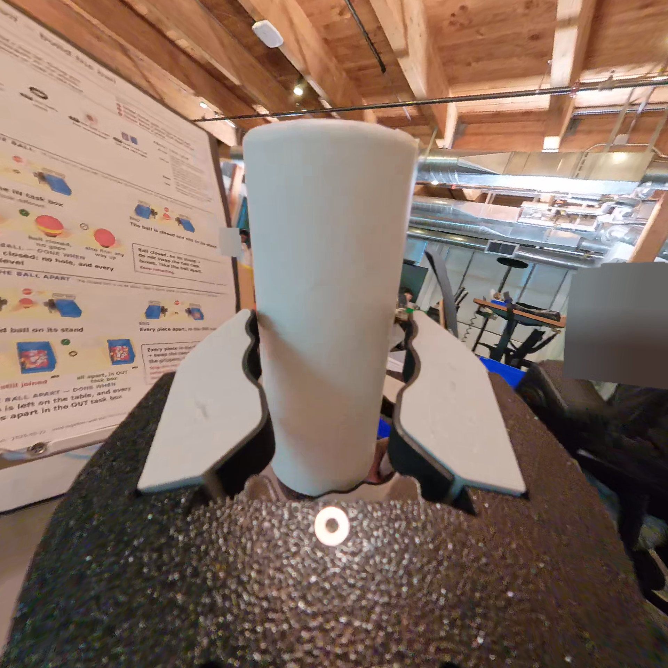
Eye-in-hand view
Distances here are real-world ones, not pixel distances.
If I drew a straight line from the spot at pixel column 552, row 324 to the spot at pixel column 555, row 13, how long would it be? Answer in a sentence.
The distance from the spot at pixel column 552, row 324 to the spot at pixel column 555, row 13 is 247 centimetres.
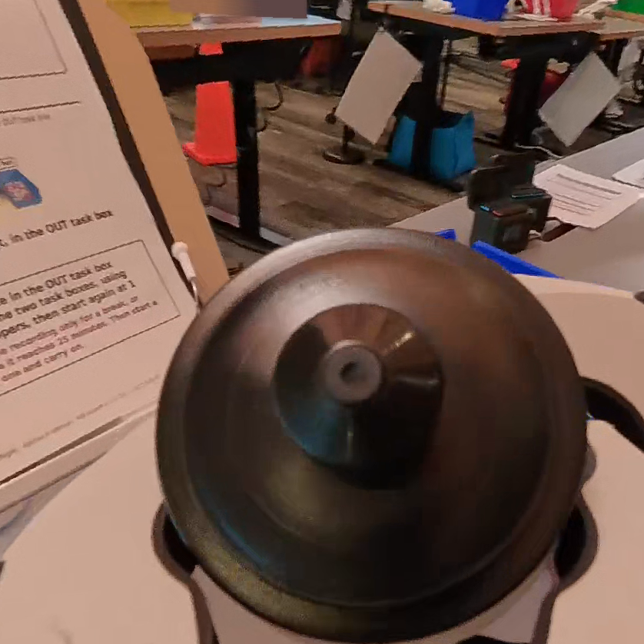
If I drew a straight line from the spot at pixel column 611, row 462 to the spot at pixel column 582, row 543, how long would it be? Answer in a sentence.
The distance from the spot at pixel column 611, row 462 to the spot at pixel column 582, row 543 is 2 centimetres.
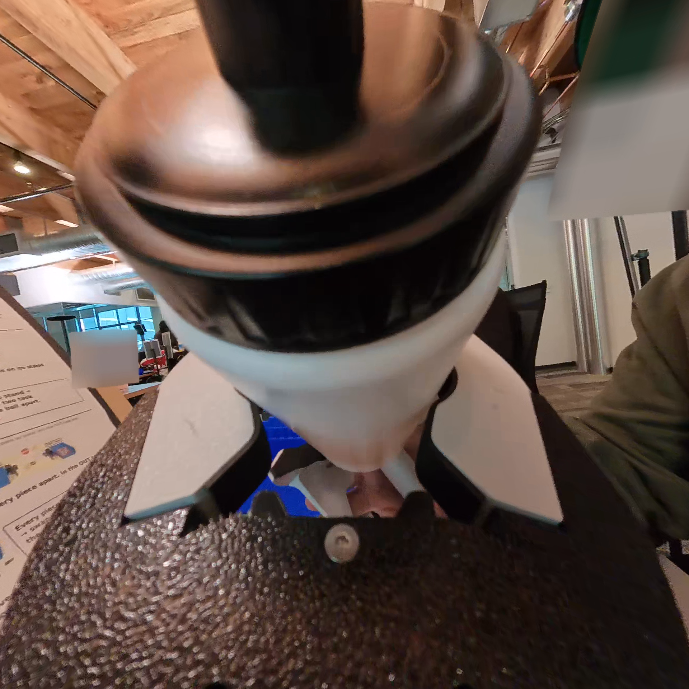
If I drew a straight line from the spot at pixel column 656, row 328 to the spot at pixel column 69, row 465, how long would it be? Answer in a sentence.
The distance from the spot at pixel column 656, row 328 to the spot at pixel column 69, row 465 is 65 centimetres.
